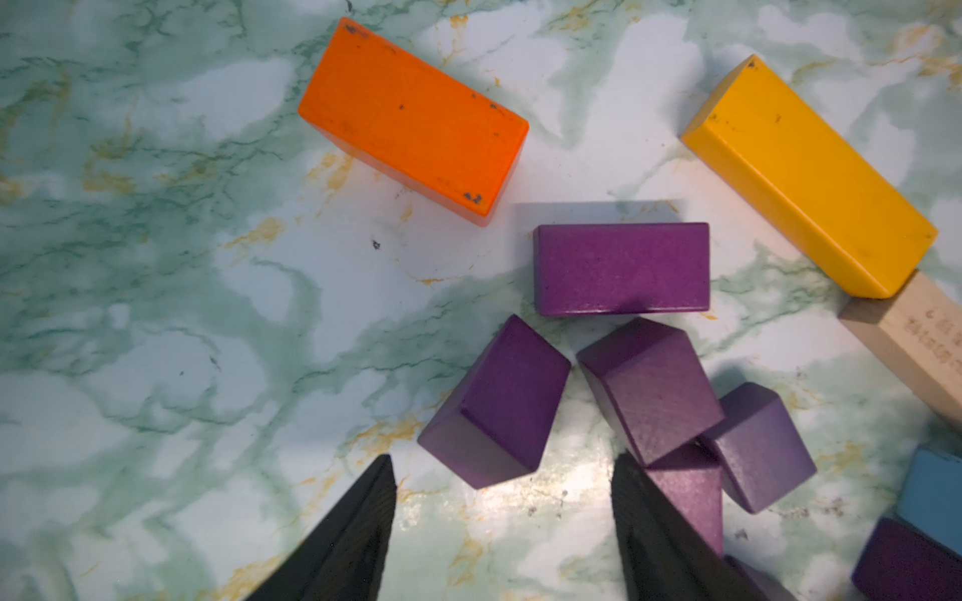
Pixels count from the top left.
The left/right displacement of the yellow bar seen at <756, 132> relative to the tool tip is 0.090 meters to the right.
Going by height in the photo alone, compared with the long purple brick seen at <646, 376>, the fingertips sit lower.
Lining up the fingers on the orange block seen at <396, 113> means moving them 0.028 meters to the left and 0.085 meters up.
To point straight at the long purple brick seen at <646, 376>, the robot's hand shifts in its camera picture up.
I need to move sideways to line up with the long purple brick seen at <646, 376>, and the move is 0.045 meters to the right.
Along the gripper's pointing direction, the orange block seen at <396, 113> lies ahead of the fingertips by 0.042 meters.
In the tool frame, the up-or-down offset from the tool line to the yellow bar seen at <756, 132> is 0.078 meters up.
